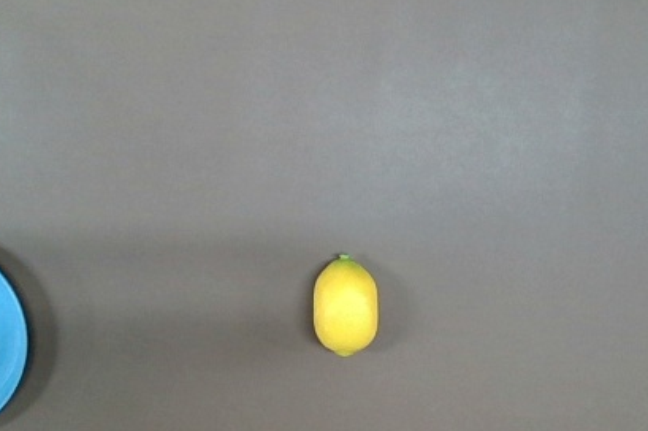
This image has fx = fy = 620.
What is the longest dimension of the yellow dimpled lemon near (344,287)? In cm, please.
9.0 cm, roughly.

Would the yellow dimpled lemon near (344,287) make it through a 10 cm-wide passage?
Yes.

